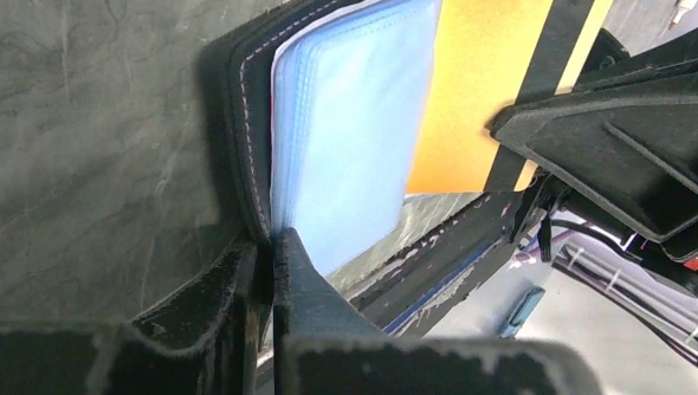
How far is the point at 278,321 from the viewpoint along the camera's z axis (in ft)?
0.275

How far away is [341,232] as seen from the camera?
170mm

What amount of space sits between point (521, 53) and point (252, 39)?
0.097m

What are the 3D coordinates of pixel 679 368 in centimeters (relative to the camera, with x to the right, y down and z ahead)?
(58.0, 30.1, 98.1)

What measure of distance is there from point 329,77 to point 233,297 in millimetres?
57

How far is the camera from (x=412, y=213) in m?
0.245

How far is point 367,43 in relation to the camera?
12.5 cm

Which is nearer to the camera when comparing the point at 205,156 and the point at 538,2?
the point at 205,156

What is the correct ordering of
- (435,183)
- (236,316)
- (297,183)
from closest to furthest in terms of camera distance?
(236,316), (297,183), (435,183)

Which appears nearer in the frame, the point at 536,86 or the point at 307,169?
the point at 307,169

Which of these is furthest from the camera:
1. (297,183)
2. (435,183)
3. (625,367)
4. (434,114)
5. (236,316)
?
(625,367)

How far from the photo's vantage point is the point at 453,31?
15.3cm

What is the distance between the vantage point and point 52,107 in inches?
3.26

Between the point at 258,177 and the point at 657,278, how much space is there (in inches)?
16.68

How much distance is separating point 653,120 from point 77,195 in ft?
0.593

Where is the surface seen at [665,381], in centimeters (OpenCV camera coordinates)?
(57.1, 33.4, 100.8)

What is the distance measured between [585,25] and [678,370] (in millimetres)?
1033

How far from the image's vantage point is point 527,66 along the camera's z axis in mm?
168

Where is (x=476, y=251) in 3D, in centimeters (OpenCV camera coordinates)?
(8.8, 3.7, 37.3)

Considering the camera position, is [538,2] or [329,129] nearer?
[329,129]

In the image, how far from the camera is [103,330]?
1.34 inches

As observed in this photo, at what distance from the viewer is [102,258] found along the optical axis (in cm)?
11.0

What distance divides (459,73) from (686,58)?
3.16 inches
